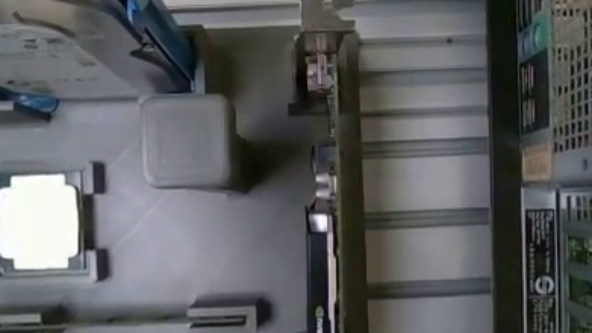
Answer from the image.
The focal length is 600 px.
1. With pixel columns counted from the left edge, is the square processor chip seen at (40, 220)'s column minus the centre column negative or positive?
negative
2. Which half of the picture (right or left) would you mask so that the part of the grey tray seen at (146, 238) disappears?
left
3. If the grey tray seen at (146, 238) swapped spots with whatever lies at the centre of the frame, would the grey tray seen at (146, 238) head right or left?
right
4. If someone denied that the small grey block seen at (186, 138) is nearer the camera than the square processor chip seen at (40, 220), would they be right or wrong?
wrong
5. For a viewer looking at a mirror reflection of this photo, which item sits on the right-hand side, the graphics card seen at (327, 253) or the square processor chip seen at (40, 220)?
the square processor chip
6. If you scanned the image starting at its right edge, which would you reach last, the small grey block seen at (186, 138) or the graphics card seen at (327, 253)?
the small grey block
